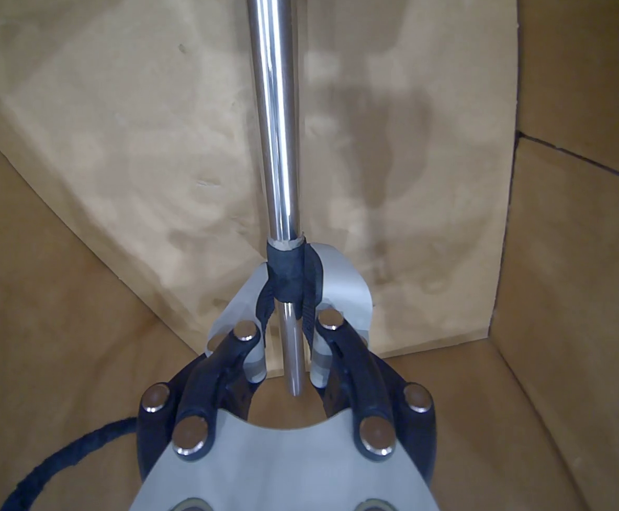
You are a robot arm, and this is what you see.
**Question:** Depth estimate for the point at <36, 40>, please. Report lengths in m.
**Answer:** roughly 0.087 m

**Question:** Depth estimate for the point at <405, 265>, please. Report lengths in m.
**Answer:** roughly 0.165 m

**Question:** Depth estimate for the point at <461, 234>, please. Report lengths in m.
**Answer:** roughly 0.156 m

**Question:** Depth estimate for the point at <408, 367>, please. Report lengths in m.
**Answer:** roughly 0.200 m

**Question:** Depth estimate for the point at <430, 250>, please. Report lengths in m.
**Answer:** roughly 0.161 m

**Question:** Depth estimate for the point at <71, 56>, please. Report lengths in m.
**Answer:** roughly 0.094 m

